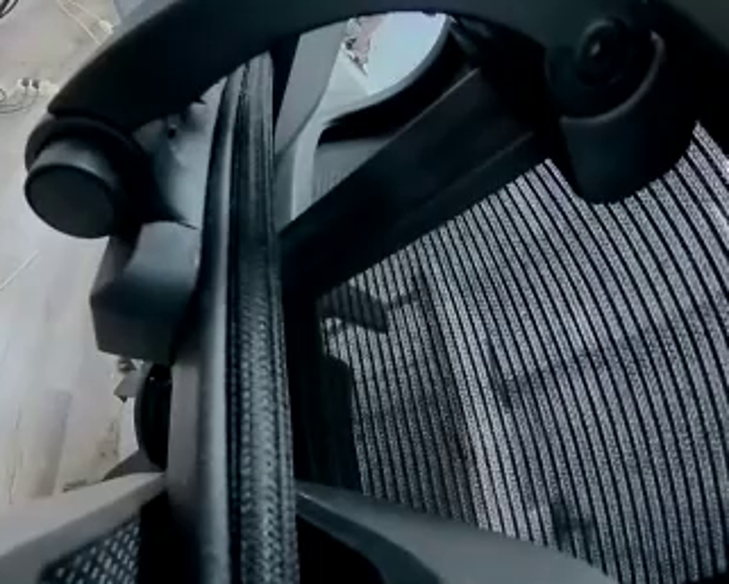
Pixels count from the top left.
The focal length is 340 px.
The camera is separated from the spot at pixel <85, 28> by 118.6 cm.
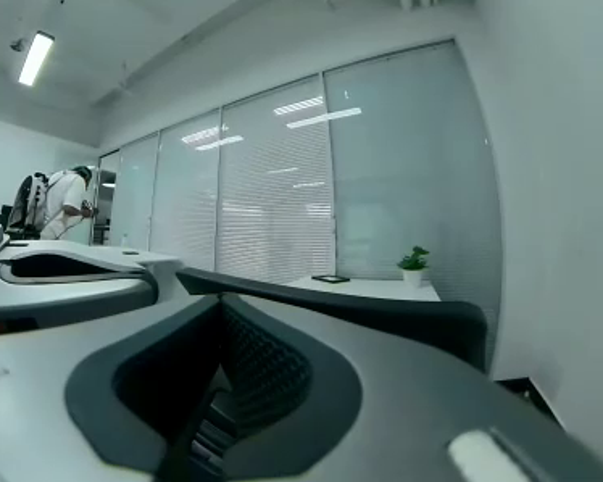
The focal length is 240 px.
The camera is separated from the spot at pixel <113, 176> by 302.3 cm.
